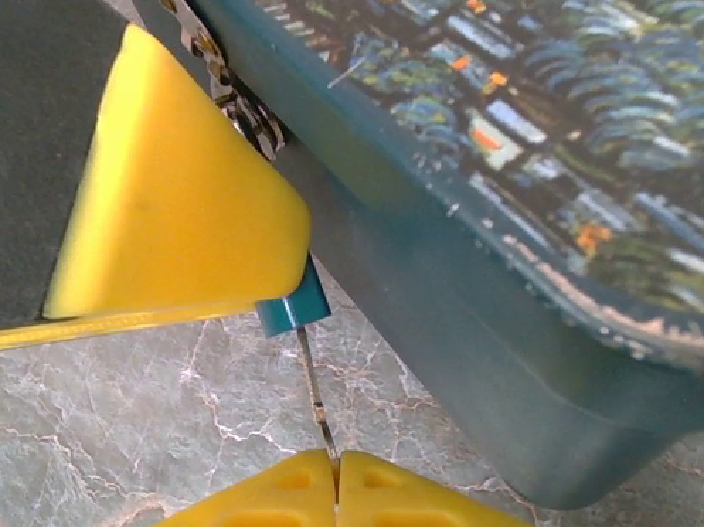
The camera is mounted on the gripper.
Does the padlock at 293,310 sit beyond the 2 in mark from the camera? Yep
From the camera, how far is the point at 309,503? From the viewpoint of this photo, the point at 309,503 is 2.9 in away.
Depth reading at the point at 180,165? The point at 180,165 has a depth from the camera of 2.6 in.
